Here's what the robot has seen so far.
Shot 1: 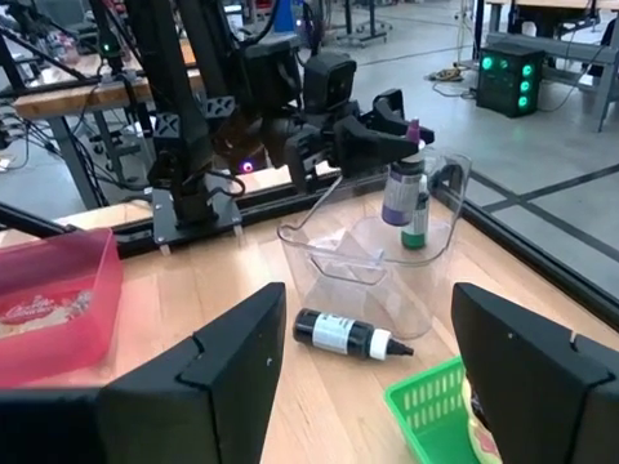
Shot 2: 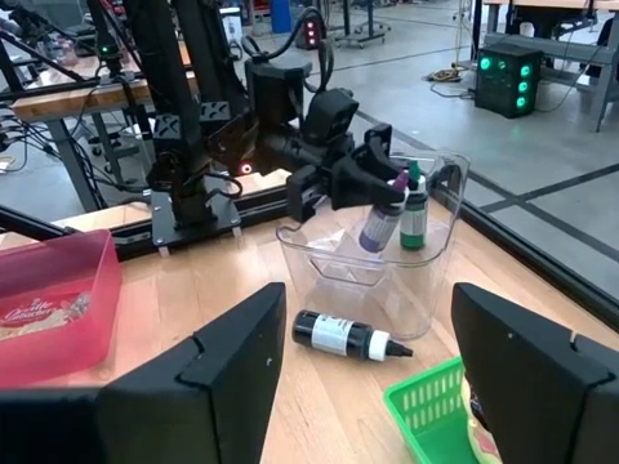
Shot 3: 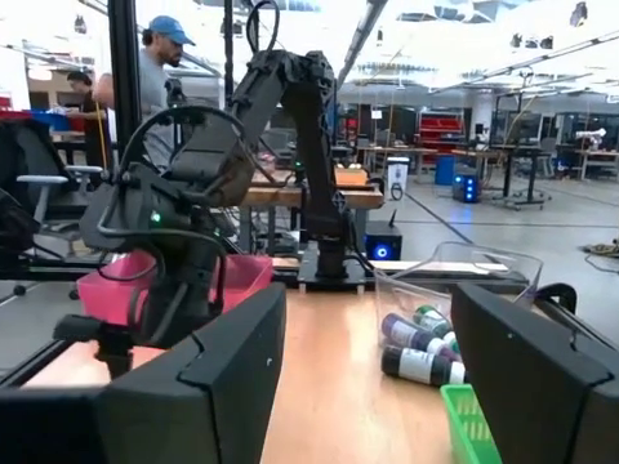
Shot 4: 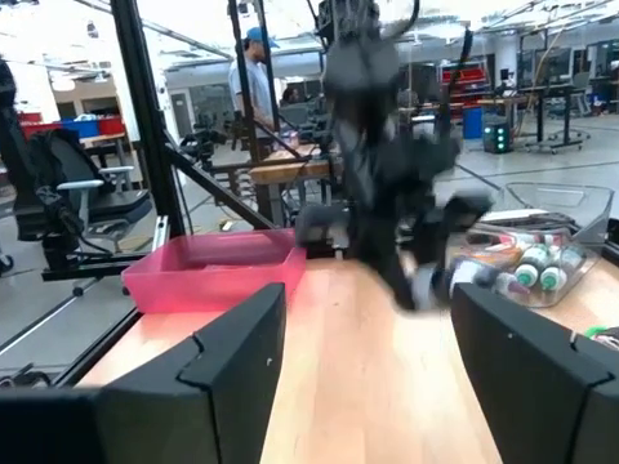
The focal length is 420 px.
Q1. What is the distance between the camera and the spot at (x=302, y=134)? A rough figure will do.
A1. approx. 269 cm

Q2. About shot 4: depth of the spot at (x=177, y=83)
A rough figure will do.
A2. approx. 479 cm

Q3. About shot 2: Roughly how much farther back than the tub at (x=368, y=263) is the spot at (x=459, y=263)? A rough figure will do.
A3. approx. 13 cm

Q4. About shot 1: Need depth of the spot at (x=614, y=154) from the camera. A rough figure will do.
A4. approx. 253 cm

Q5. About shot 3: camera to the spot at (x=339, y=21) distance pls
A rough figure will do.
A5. approx. 467 cm

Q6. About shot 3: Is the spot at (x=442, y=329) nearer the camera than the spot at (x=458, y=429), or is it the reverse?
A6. the spot at (x=458, y=429)

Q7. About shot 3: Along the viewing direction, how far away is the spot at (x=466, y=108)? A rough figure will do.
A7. approx. 547 cm

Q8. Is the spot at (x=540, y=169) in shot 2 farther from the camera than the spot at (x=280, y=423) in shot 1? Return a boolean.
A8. true

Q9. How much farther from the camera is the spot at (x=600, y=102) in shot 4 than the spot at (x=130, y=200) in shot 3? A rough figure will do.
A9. 491 cm

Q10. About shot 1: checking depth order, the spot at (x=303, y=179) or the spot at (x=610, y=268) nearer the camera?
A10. the spot at (x=303, y=179)

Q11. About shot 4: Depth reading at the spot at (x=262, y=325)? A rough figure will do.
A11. approx. 8 cm

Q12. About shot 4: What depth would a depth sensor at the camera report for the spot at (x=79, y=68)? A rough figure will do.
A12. approx. 485 cm

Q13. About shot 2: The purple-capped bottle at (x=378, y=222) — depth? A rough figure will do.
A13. approx. 48 cm

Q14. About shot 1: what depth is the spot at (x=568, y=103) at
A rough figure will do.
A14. approx. 335 cm

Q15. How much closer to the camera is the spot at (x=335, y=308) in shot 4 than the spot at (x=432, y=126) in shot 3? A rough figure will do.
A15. 494 cm

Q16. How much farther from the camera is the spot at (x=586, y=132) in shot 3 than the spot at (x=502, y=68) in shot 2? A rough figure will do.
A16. 212 cm

